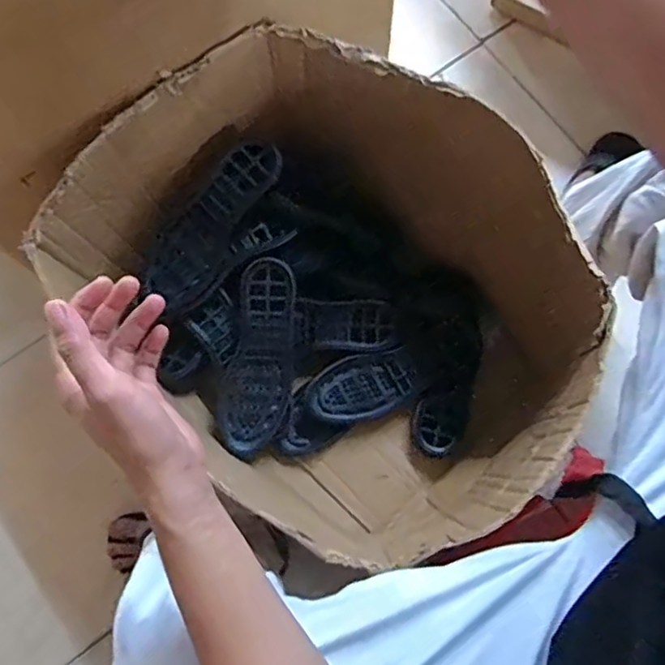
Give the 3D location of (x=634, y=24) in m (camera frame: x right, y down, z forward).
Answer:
(0.147, -0.150, 0.295)

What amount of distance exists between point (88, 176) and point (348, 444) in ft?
1.56

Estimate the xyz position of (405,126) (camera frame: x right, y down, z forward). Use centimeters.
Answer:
(8.4, -23.4, 69.0)

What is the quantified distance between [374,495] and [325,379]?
173 mm

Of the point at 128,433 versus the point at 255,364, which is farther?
the point at 255,364

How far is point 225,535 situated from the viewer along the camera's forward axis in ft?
1.15

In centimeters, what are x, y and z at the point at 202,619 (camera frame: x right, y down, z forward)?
(-7.1, 15.7, 33.0)

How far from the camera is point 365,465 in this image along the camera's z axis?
844 mm

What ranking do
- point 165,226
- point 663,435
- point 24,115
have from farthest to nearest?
1. point 165,226
2. point 24,115
3. point 663,435

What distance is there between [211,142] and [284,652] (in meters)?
0.58

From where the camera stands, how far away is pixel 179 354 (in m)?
0.80

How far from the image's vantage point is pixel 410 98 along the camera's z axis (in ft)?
2.16

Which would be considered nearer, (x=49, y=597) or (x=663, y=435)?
(x=663, y=435)

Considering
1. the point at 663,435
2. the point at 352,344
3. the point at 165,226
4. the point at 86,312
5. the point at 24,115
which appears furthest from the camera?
the point at 352,344

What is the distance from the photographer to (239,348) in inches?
31.59

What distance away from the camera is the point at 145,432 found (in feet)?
1.06

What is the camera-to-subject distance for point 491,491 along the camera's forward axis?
2.169 feet

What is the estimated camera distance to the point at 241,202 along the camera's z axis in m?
0.76

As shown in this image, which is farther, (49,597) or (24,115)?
(49,597)

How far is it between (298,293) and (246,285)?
0.07 metres

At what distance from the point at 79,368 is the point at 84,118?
1.475 feet

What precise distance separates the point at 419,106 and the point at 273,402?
1.340 ft

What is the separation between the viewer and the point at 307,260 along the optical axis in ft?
2.64
